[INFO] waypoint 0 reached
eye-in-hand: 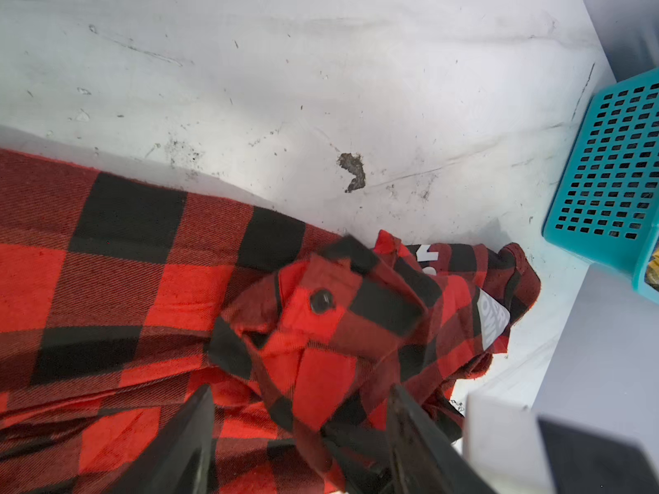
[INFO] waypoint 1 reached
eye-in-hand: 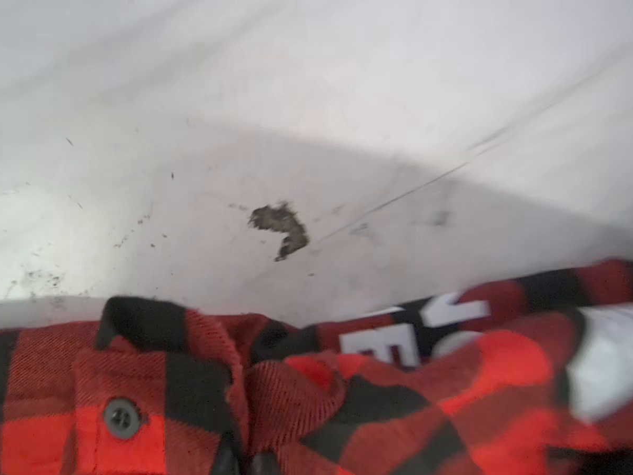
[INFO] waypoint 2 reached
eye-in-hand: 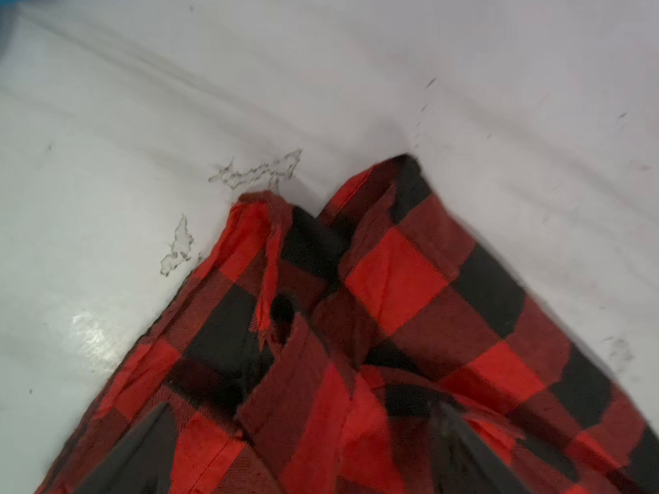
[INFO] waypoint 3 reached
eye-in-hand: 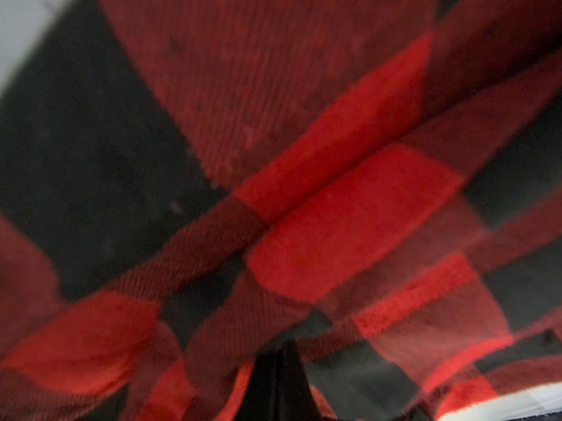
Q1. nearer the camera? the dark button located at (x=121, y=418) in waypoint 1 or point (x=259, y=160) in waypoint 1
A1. The dark button located at (x=121, y=418) in waypoint 1

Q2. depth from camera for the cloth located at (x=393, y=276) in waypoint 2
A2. 167 mm

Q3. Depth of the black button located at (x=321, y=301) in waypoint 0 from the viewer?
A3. 152 mm

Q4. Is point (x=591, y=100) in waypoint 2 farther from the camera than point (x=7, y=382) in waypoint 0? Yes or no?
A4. Yes

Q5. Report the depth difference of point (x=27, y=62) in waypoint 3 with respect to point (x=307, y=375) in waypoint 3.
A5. -51 mm

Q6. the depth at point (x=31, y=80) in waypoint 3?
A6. 46 mm

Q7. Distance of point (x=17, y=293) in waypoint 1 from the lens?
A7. 148 mm

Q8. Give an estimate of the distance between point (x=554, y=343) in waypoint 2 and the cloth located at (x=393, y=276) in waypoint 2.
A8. 99 mm

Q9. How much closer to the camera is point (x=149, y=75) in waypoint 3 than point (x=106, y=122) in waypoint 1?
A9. 108 mm

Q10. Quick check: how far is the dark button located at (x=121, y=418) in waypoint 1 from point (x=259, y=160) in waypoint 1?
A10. 127 mm

